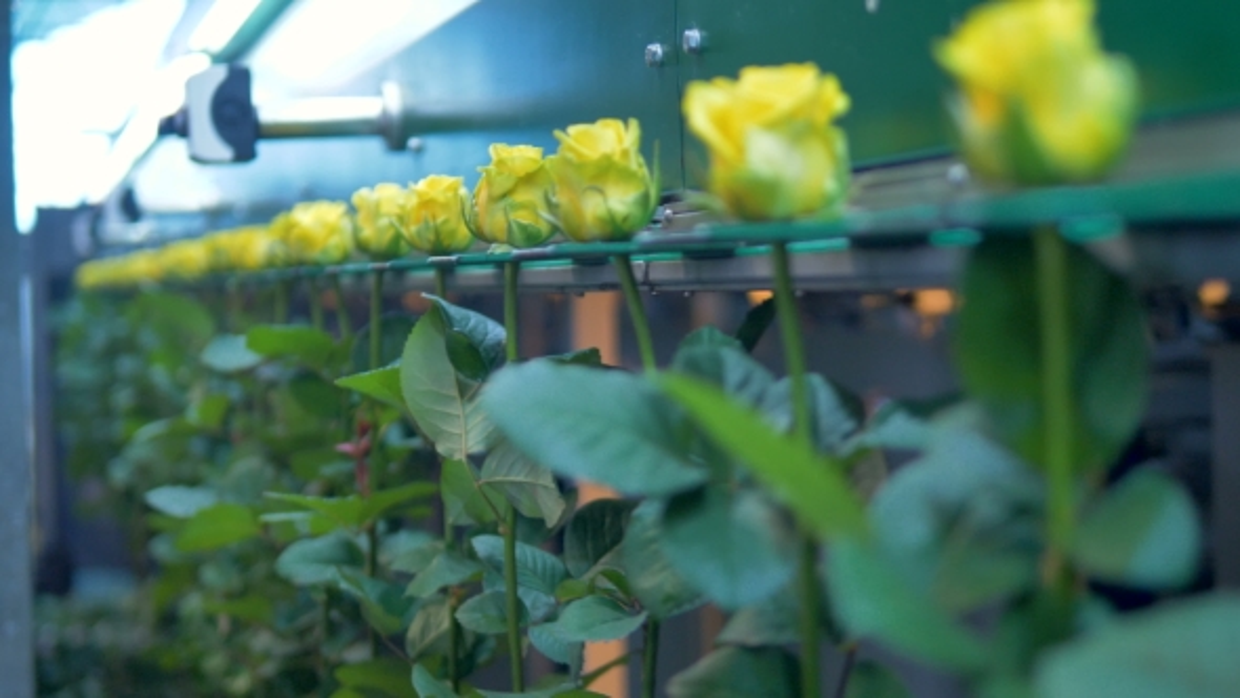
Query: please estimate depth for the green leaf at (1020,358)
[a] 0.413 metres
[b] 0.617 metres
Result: b
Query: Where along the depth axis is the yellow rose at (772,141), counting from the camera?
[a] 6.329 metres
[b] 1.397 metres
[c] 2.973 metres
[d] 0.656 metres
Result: d
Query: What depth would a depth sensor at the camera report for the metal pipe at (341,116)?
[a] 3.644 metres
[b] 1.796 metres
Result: b
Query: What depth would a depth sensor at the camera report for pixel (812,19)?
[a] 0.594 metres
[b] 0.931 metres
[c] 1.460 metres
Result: b
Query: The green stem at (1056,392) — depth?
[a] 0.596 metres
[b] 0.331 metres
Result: a
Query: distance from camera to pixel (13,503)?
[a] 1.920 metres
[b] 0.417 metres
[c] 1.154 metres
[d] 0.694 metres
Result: a
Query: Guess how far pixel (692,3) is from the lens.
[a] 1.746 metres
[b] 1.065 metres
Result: b
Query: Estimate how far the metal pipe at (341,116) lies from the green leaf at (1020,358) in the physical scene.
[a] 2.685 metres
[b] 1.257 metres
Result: b
